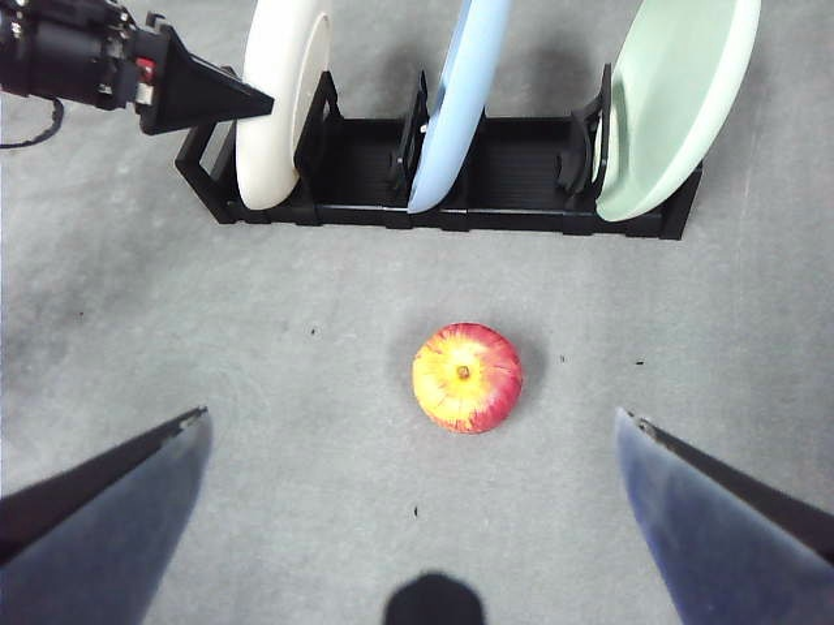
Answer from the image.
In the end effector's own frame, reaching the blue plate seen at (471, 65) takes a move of 2.7 cm right, 8.2 cm up and 26.2 cm forward.
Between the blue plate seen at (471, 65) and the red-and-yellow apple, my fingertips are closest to the red-and-yellow apple.
